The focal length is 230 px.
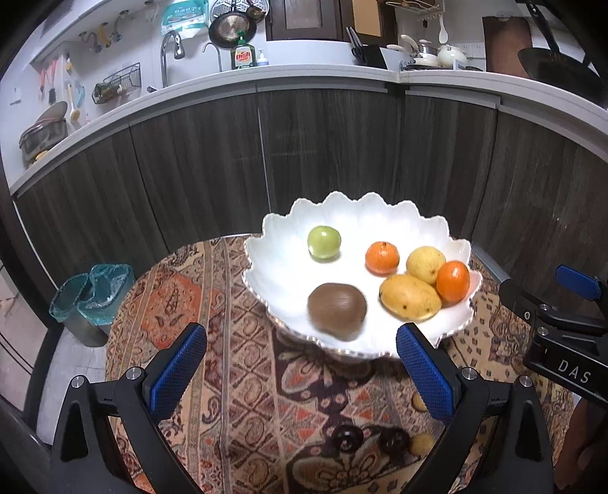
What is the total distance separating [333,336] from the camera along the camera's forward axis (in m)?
0.226

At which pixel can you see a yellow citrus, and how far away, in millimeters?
(425, 264), 247 millimeters

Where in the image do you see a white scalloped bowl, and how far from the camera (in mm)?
[283,262], 314 mm

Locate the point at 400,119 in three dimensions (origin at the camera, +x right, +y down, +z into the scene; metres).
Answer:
(0.318, -0.446, 0.609)

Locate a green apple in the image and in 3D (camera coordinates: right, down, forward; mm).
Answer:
(324, 242), at (31, -21, 312)

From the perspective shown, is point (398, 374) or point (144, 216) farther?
point (144, 216)

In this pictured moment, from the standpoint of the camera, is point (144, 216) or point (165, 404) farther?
point (144, 216)

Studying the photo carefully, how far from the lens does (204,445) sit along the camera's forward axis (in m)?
0.146

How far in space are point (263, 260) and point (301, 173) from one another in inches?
19.24

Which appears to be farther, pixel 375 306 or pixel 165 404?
pixel 375 306

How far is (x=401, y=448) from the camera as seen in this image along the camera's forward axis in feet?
0.420

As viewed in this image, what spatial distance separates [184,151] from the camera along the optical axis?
573mm

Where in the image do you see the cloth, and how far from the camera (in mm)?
[235, 341], 243 mm

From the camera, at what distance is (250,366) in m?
0.218

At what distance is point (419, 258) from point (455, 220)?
0.350 m

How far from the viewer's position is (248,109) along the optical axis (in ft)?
1.778

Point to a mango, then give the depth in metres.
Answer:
(410, 297), 0.229 metres

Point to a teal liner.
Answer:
(92, 300)

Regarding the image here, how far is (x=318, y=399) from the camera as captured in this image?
0.619 feet

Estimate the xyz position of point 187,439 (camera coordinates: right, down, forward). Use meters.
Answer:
(-0.106, 0.168, 0.148)

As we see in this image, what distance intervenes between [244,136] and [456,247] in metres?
0.594

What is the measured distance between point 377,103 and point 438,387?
2.483 feet

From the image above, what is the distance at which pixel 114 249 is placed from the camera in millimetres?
702
